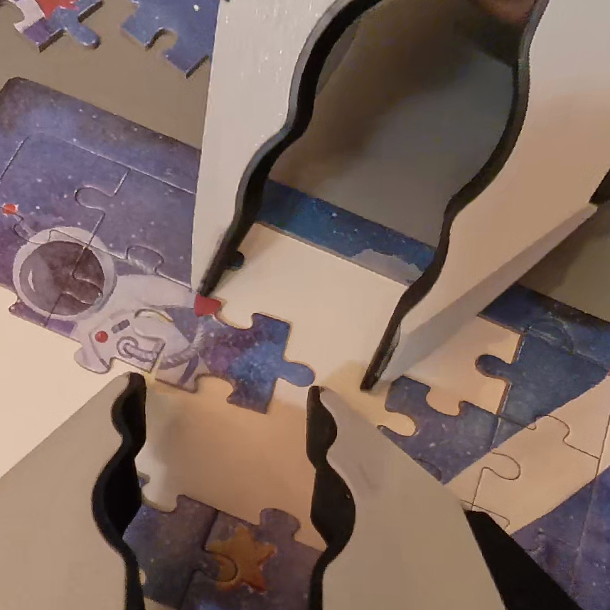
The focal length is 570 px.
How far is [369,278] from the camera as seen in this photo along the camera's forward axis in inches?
7.08

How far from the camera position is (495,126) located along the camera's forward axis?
21.5 cm

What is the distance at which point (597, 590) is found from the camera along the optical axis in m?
0.15

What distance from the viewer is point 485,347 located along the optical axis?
17.7 cm

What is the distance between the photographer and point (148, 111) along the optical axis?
0.19 metres

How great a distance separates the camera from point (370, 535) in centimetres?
8.4

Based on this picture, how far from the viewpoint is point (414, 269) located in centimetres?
18.4

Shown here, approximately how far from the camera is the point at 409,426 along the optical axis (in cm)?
16.1

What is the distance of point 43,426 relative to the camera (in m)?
0.14
